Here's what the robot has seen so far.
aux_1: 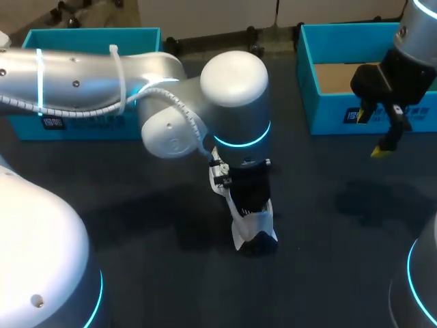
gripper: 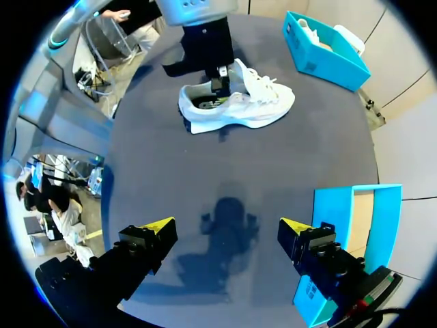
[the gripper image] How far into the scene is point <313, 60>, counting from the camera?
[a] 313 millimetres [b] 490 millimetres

a

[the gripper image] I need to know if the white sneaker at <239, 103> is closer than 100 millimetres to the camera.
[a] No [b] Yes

a

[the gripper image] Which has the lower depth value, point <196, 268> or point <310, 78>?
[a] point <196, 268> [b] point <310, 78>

a

